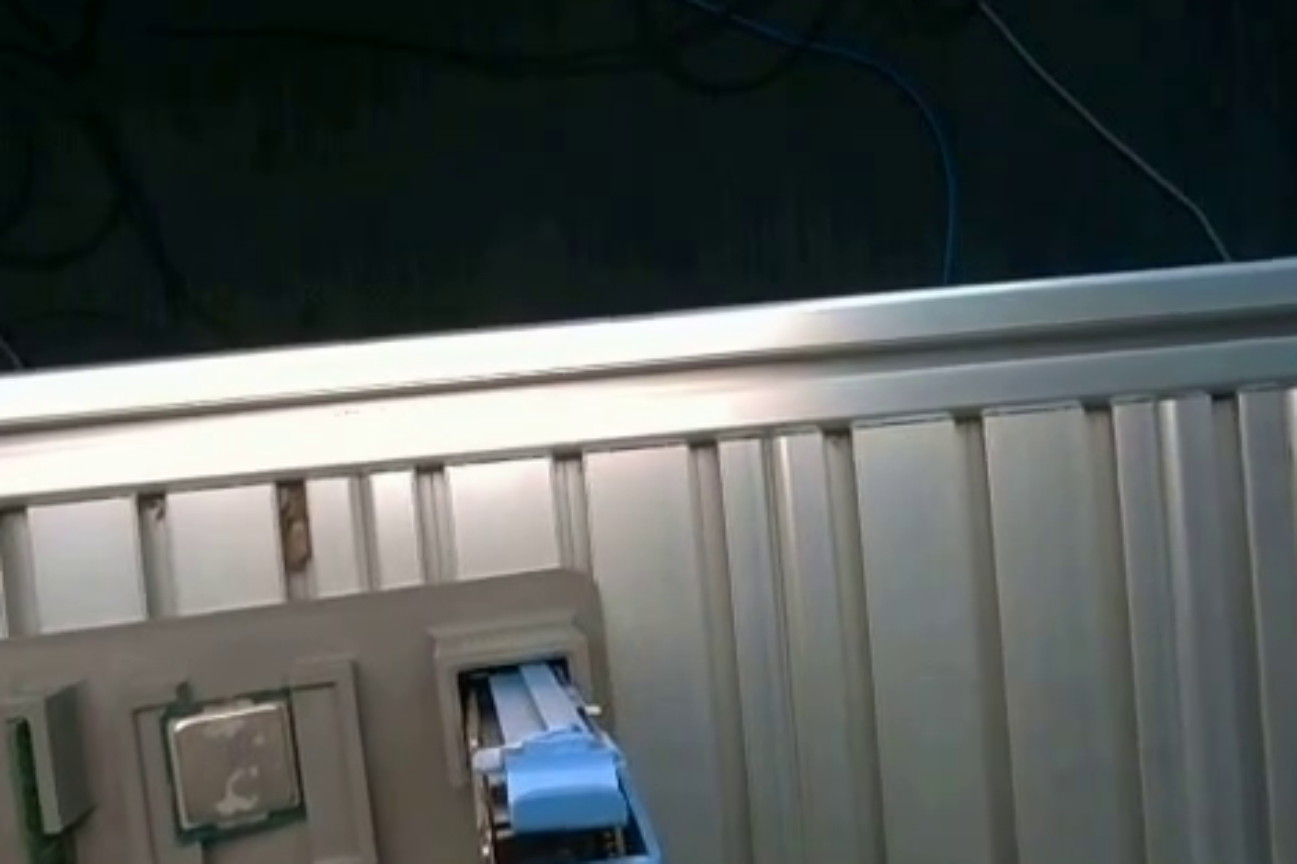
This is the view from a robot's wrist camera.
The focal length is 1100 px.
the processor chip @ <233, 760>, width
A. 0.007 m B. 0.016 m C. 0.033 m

C.

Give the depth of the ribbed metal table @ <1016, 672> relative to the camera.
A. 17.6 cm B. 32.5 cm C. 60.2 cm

B.

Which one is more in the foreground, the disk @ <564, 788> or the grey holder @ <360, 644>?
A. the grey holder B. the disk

B.

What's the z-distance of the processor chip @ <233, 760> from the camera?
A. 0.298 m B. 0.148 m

A.

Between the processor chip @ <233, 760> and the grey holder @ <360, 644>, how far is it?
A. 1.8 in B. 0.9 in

A.

